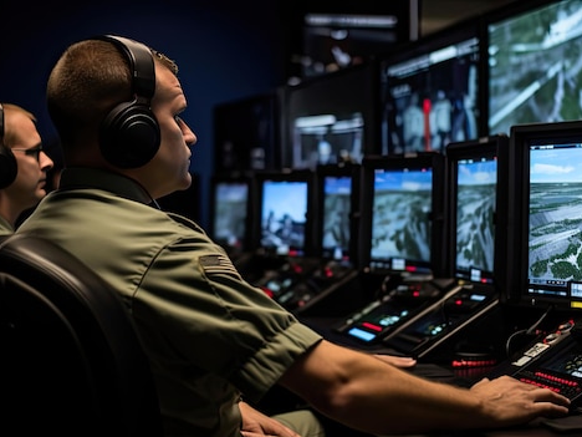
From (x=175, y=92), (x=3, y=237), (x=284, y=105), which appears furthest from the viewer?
(x=284, y=105)

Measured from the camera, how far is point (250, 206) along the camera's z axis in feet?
14.7

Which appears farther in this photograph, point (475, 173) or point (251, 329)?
point (475, 173)

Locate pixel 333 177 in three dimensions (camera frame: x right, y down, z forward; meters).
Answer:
(0.18, -0.17, 3.66)

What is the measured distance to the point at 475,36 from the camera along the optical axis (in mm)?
3265

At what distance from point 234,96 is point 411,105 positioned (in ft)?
12.5

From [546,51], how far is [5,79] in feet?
15.5

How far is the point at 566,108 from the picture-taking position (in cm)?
284

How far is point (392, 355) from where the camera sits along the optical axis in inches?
93.8

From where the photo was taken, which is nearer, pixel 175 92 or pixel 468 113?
pixel 175 92

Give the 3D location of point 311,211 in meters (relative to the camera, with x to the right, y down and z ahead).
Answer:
(0.09, -0.03, 3.89)

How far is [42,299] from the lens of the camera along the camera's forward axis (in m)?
1.21

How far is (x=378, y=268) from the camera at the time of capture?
318cm

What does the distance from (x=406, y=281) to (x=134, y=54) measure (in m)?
1.53

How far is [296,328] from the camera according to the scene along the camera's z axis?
54.8 inches

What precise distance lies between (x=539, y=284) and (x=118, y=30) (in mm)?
5386

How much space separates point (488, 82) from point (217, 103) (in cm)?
434

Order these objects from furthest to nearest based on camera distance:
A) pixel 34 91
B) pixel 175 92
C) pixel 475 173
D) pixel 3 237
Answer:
pixel 34 91
pixel 475 173
pixel 175 92
pixel 3 237

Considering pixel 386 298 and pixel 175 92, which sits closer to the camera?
pixel 175 92

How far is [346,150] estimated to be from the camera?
14.2 ft

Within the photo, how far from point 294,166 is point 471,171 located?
249 centimetres

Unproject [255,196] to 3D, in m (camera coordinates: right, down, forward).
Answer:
(-0.18, -0.11, 4.41)

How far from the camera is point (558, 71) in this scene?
9.52 ft
